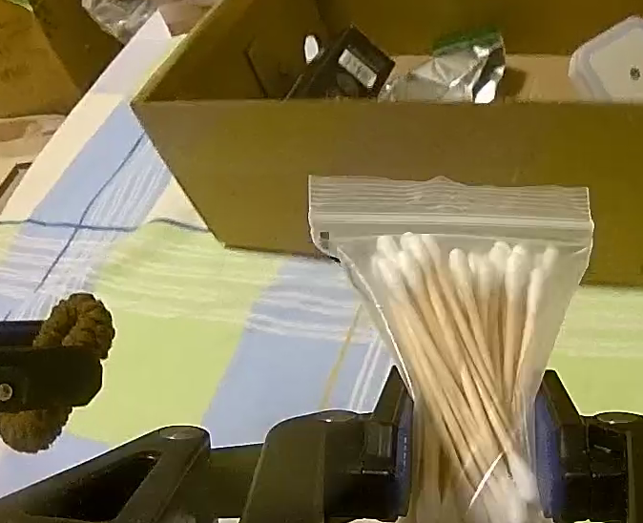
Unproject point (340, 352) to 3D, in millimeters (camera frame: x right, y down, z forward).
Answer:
(10, 51, 401)

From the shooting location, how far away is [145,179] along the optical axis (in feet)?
1.923

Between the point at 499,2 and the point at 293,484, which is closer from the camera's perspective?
the point at 293,484

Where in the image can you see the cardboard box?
(476, 177)

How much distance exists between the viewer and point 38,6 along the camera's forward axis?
122.9cm

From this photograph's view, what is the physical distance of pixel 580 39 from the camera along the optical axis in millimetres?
477

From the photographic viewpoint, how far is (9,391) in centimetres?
19.5

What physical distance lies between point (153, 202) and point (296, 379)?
0.230 metres

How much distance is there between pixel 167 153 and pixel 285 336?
13.3 cm

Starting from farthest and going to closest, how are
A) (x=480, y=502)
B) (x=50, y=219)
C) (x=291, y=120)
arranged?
(x=50, y=219), (x=291, y=120), (x=480, y=502)

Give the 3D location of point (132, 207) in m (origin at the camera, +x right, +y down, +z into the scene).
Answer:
(-0.155, -0.041, 0.567)

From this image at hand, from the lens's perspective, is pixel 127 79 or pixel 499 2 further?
pixel 127 79

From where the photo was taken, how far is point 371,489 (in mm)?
97

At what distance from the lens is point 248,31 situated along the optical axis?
0.486 meters

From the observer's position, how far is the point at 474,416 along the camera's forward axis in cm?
12.6

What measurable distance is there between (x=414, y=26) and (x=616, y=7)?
6.36 inches

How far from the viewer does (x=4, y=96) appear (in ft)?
4.588

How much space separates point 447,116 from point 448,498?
218mm
